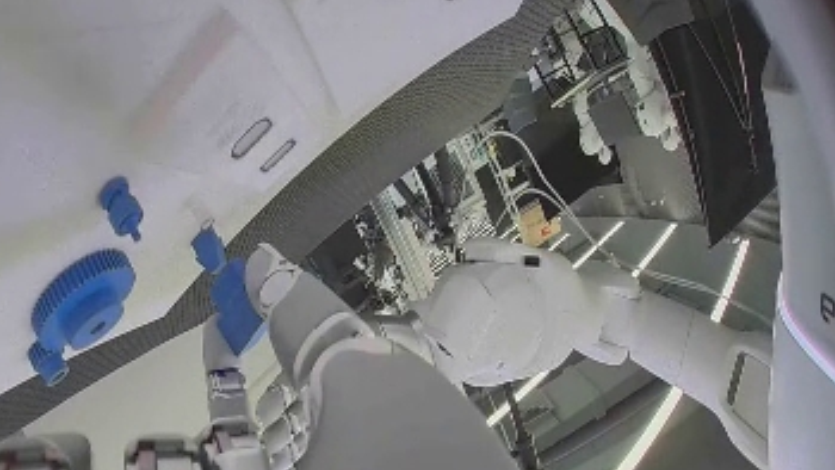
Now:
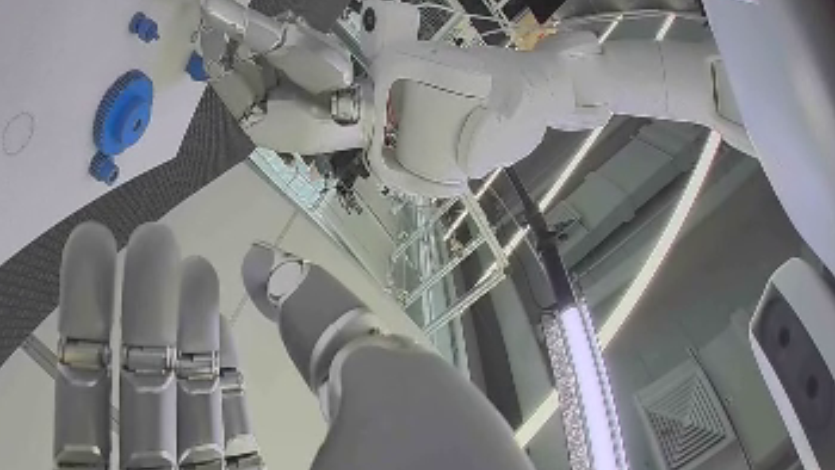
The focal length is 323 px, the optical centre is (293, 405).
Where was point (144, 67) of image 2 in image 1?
[122, 248]
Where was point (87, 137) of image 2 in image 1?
[22, 324]
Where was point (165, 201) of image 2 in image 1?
[144, 347]
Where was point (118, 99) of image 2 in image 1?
[70, 294]
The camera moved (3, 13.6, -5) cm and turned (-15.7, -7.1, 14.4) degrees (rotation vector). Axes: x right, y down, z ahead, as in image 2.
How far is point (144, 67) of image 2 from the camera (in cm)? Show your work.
In image 1: (122, 248)
Lens distortion: too large to triangulate
Depth by eye ≈ 19.4 cm
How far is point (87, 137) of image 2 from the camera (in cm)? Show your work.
In image 1: (22, 324)
Lens distortion: too large to triangulate
Depth by eye ≈ 19.2 cm
